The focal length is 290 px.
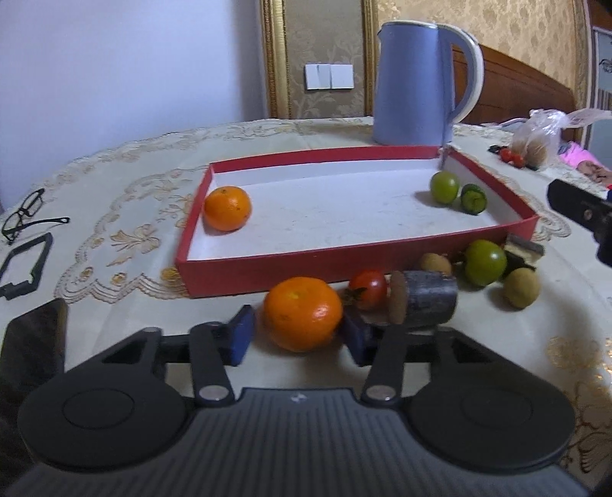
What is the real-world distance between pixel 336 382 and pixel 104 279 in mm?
209

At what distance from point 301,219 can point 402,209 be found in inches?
4.18

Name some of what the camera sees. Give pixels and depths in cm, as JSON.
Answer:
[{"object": "red tray", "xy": [268, 268], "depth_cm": 18.0}, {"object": "small tomato", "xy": [368, 288], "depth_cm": 16.6}, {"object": "dark cut cylinder", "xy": [425, 302], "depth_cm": 14.6}, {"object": "tablecloth", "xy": [126, 229], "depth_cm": 27.5}]

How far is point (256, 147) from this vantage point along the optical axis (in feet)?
1.545

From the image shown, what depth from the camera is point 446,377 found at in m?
0.060

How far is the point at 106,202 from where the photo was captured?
34.2cm

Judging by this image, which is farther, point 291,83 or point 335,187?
point 291,83

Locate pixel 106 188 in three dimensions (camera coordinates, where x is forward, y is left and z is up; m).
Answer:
(0.387, 0.314, 0.087)

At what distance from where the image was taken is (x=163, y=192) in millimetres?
345

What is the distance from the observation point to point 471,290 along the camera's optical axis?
18.2 cm

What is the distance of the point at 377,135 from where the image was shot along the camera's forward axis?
47.7 cm

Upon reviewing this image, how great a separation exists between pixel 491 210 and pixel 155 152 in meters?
0.587

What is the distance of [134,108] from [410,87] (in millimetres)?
878

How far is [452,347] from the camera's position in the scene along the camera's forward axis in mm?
81

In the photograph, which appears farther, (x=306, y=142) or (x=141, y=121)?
(x=141, y=121)

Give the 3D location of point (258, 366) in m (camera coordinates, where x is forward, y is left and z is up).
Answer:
(0.147, 0.022, -0.070)

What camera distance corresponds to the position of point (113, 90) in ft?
2.395
